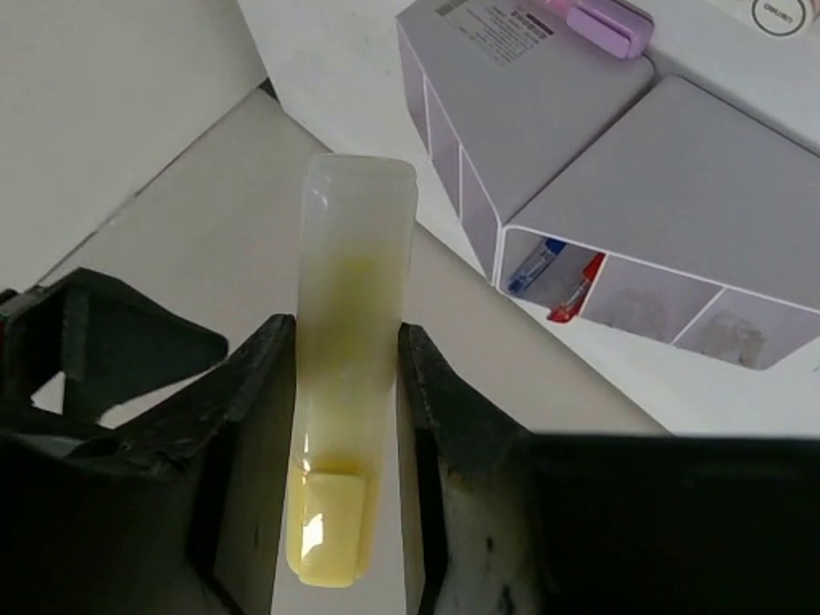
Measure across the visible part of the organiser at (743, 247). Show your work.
Real size ≈ 14.8 cm
Opposite edges: (551, 307), (678, 78)
Apparent size = √((678 - 551)² + (307 - 78)²) = 262 px
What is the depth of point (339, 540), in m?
0.157
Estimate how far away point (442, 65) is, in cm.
36.6
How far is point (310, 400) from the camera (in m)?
0.146
